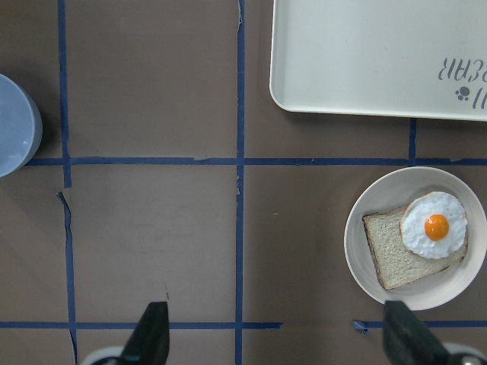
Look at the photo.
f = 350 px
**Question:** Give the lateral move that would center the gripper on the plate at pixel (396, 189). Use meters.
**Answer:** Around 0.194 meters to the right.

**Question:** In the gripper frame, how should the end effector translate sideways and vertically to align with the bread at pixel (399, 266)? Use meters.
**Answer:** The gripper should go 0.198 meters to the right and 0.094 meters down.

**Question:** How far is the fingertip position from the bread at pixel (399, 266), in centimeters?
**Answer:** Around 38.9 centimeters, I'd say.

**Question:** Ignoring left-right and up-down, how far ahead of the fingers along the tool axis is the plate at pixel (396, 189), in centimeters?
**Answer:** Around 33.3 centimeters to go.

